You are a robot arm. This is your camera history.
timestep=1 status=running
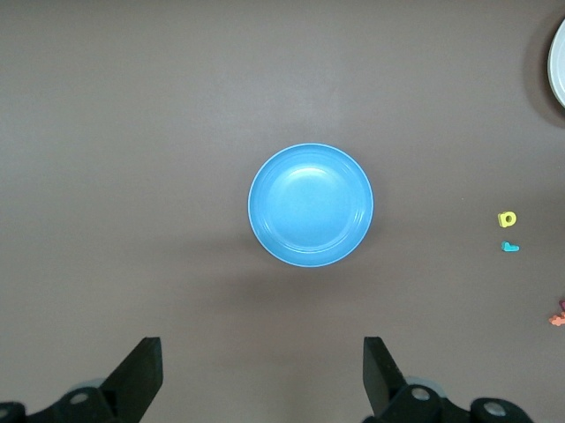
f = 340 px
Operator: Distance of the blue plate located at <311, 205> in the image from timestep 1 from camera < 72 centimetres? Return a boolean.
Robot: True
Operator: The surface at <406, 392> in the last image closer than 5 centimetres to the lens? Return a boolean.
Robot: False
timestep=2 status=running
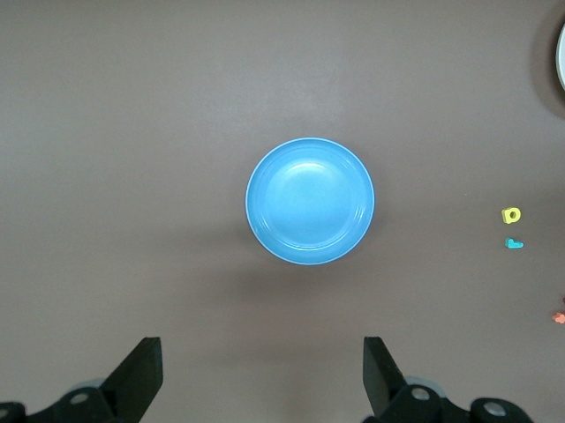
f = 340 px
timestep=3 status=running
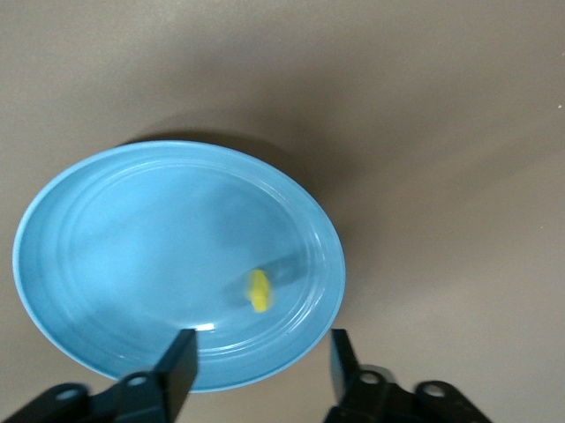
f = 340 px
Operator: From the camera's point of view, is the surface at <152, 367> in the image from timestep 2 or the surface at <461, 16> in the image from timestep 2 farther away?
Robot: It's the surface at <461, 16> in the image from timestep 2.
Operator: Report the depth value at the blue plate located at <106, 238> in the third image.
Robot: 21.3 centimetres or so.
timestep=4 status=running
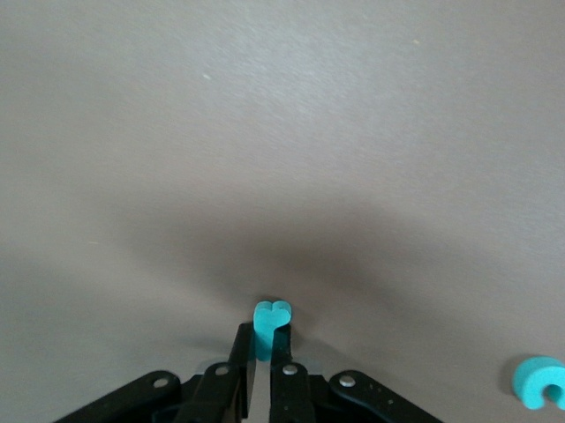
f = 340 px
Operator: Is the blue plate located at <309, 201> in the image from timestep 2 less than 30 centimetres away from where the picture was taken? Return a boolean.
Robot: False
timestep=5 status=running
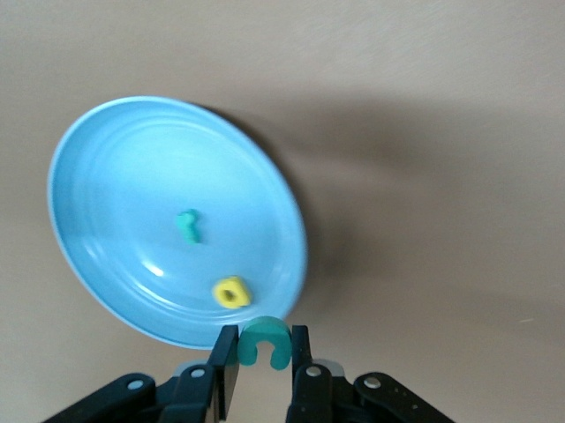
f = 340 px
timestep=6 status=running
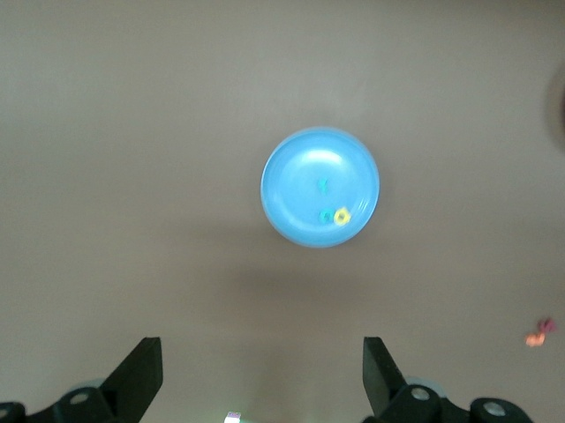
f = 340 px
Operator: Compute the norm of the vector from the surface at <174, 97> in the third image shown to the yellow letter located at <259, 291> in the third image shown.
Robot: Around 13.4 centimetres.
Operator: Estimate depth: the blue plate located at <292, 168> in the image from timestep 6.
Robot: About 59.0 centimetres from the camera.
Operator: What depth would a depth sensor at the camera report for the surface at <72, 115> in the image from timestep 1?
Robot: It's about 53.9 centimetres away.
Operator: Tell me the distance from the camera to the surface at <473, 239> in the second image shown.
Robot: About 56.1 centimetres.
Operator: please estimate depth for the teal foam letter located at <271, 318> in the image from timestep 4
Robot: It's 15.0 centimetres away.
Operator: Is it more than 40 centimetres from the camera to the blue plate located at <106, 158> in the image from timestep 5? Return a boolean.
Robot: False
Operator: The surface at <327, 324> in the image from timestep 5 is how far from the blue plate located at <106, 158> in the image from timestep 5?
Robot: 21.0 centimetres or so.
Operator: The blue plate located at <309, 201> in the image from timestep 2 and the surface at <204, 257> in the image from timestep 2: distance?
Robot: The distance is about 19.3 centimetres.
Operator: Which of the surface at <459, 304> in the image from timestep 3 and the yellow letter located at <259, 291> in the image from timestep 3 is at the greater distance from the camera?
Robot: The surface at <459, 304> in the image from timestep 3 is the more distant one.
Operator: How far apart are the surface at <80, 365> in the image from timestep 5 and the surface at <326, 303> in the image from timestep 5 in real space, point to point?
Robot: roughly 28.6 centimetres
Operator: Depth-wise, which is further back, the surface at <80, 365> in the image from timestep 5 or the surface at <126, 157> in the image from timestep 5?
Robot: I think the surface at <80, 365> in the image from timestep 5.
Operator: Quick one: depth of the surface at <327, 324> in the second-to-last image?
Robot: The depth is 27.3 centimetres.
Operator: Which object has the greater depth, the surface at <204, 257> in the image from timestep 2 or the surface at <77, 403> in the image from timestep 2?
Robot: Probably the surface at <204, 257> in the image from timestep 2.
